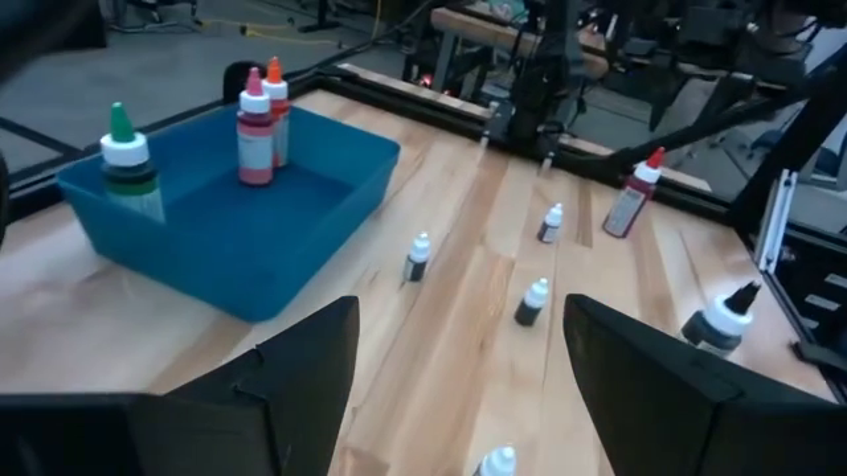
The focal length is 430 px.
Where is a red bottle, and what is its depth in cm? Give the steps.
Pixel: (639, 187)
Edges: (613, 236), (660, 148)
Size in pixels = √((660 − 613)² + (236 − 148)²) = 100 px
Actual size ≈ 12.1 cm
Depth = focal length × actual size / size in pixels = 430 × 12.1 / 100 = 52.0 cm
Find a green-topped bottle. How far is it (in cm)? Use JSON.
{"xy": [130, 176], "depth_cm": 30.8}
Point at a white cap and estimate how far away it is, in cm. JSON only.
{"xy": [507, 455], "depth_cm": 23.5}
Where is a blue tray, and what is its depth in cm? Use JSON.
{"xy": [245, 239], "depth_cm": 39.8}
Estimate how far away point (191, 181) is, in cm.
43.3
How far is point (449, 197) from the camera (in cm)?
54.9
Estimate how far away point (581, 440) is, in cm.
30.7
